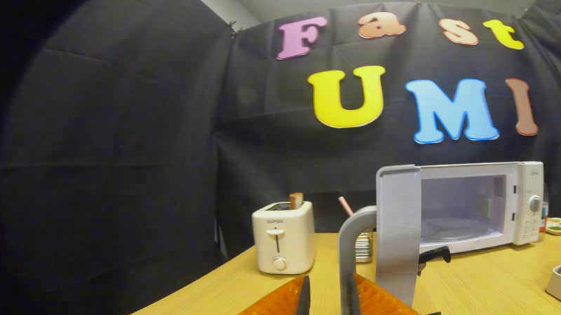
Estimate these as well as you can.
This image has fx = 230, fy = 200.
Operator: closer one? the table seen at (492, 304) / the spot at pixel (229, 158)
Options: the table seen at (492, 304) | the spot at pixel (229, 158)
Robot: the table seen at (492, 304)
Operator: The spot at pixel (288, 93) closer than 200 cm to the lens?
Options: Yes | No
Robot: Yes
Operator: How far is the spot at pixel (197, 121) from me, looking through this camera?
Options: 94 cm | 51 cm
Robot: 94 cm
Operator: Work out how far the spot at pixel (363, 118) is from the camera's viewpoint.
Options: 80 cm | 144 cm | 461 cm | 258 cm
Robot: 80 cm
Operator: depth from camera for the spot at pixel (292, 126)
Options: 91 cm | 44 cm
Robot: 91 cm
